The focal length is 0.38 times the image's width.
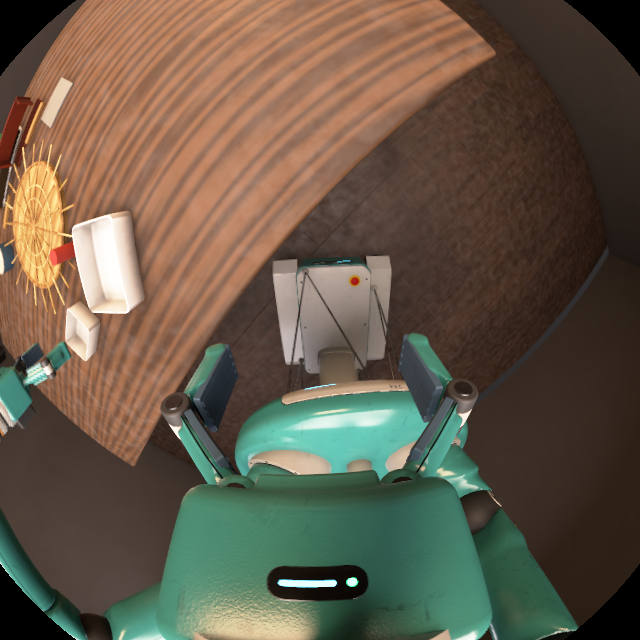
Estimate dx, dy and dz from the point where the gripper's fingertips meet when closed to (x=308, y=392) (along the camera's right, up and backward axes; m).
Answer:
(-0.018, -0.103, -0.268)

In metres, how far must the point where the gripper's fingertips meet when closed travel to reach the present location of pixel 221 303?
0.326

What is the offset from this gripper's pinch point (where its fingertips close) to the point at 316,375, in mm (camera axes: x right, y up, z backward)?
(-19, -315, -1308)

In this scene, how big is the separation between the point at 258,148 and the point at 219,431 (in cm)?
199.7

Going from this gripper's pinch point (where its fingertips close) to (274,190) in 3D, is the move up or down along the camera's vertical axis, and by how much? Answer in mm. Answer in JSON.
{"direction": "up", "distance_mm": 214}

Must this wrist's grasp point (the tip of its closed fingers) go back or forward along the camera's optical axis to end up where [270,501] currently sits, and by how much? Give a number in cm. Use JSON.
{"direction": "back", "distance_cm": 9.1}

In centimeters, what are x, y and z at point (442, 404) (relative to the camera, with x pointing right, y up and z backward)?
(4.7, -3.3, -8.2)

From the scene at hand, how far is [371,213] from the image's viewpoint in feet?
3.324

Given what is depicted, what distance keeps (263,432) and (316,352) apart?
2.370 feet

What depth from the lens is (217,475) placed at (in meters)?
0.065

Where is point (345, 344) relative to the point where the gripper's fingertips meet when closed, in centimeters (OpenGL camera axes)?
(11.6, -8.9, -94.3)

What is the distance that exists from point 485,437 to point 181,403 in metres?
2.090

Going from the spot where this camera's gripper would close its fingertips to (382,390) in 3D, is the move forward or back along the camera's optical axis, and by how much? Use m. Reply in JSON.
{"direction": "forward", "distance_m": 0.250}

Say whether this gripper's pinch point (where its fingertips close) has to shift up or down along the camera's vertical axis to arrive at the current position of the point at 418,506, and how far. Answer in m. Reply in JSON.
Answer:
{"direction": "down", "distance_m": 0.020}

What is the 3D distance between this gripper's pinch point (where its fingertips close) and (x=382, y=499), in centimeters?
9.6

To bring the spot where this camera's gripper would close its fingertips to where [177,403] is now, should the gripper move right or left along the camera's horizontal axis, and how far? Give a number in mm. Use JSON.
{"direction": "left", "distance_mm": 58}

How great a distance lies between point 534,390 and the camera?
1287mm

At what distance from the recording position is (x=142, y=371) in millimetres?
483

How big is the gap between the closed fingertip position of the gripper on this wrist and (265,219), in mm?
283

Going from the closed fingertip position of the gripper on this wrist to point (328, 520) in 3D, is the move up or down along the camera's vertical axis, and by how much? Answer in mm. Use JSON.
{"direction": "down", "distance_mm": 21}
